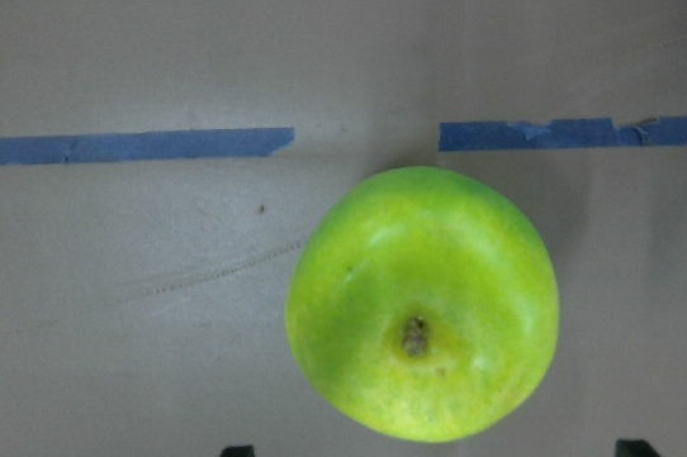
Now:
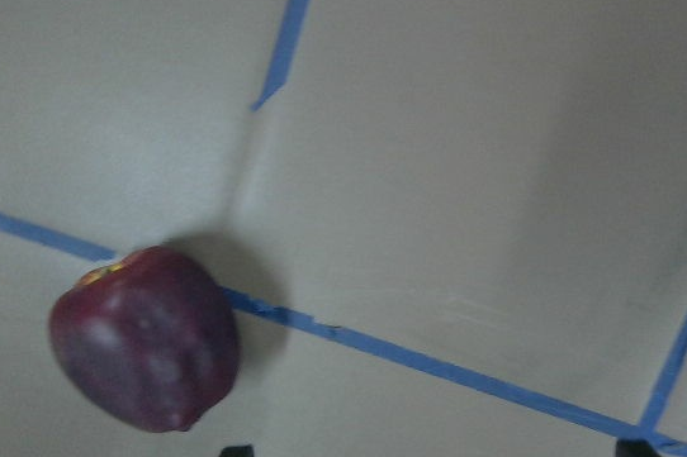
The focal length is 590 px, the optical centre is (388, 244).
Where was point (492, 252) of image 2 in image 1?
out of view
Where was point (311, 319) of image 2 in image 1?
[607, 124]
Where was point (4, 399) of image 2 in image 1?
[209, 399]
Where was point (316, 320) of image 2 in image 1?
[615, 123]
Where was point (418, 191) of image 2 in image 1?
out of view
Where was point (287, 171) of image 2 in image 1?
out of view
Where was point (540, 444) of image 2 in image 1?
out of view
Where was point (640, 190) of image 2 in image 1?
out of view
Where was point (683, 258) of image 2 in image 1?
out of view
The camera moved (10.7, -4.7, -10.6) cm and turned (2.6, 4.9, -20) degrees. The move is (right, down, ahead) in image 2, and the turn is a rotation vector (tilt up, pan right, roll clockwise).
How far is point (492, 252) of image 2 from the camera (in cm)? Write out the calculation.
Same point in image 1: out of view, so can't triangulate
Depth by eye: about 30.4 cm
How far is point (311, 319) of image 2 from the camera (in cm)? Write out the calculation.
Same point in image 1: (607, 124)
Lens distortion: small
Without the rotation = (607, 124) rotated by (-2.6, -4.9, 20) degrees = (573, 225)
Disparity in x = 573 - 311 = 262 px
Pixels from centre = 573 - 388 = 185 px
Depth = (focal length * move right - pixels from centre * move ahead) / disparity = (590 * 10.7 - 185 * (-10.6)) / 262 = (6313 - (-1961)) / 262 = 8274 / 262 = 31.6 cm
